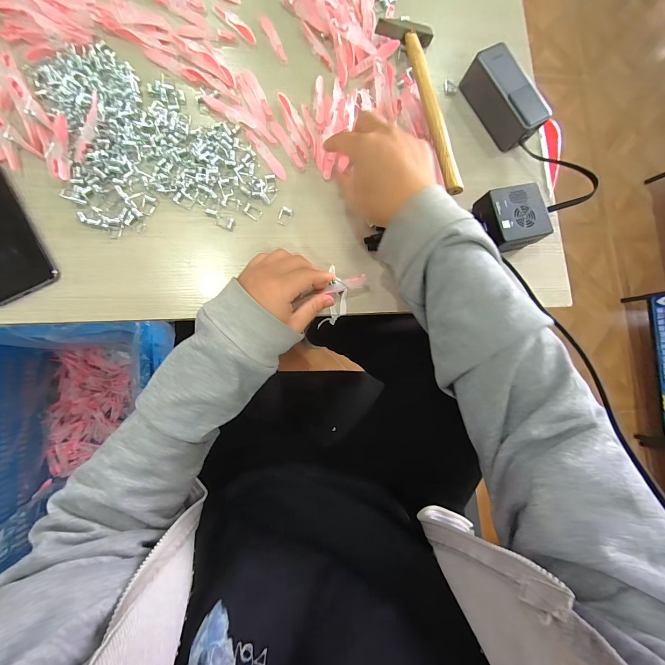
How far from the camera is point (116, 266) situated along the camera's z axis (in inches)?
14.17

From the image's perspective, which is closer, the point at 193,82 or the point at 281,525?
the point at 281,525

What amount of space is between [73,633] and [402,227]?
39.4 centimetres

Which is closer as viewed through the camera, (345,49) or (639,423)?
(345,49)

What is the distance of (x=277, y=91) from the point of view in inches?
16.22

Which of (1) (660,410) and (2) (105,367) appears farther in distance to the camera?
(1) (660,410)

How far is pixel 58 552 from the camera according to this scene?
24.4 cm

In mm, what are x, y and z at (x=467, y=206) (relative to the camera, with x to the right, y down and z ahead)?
(192, -179, 425)

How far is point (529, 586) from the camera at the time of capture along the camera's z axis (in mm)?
190

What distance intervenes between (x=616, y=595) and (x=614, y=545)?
0.098ft

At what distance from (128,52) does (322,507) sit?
0.63 metres

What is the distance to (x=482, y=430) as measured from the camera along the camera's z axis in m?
0.30

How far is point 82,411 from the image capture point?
1013 millimetres

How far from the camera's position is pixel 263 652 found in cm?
20.7

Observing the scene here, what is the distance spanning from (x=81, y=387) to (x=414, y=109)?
122.3 centimetres

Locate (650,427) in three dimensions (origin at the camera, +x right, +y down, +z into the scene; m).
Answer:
(1.451, 0.431, 1.386)

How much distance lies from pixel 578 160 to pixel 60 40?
6.467 feet

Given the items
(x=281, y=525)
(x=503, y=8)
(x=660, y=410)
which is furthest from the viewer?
(x=660, y=410)

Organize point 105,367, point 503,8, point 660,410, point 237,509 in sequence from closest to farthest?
point 237,509
point 503,8
point 105,367
point 660,410

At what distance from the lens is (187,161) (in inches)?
14.87

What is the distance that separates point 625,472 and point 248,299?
1.136 feet

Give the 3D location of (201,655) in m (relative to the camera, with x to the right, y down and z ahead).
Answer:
(-0.086, 0.210, 0.197)

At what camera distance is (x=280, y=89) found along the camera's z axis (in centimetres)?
41.4
